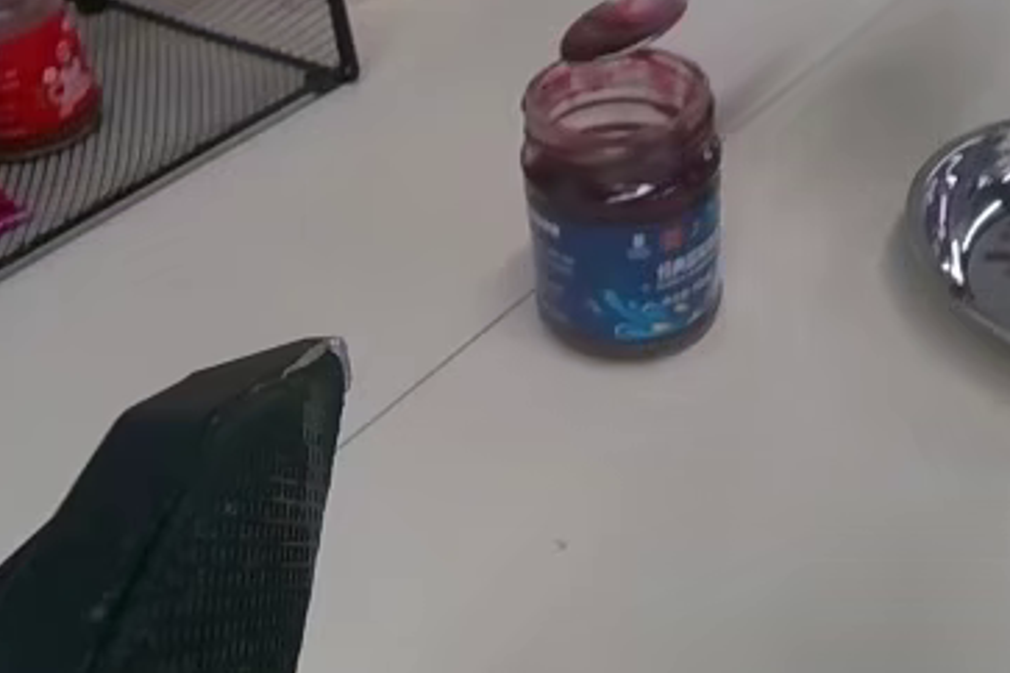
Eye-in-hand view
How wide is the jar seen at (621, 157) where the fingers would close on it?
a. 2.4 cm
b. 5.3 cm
b
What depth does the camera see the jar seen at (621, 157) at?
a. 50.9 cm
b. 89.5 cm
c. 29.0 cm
c
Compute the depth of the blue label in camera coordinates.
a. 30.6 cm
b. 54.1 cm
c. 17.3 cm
a
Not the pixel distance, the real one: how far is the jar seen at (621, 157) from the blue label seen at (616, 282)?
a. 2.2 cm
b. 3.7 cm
b
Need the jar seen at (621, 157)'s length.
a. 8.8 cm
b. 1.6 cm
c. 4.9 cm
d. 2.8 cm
a
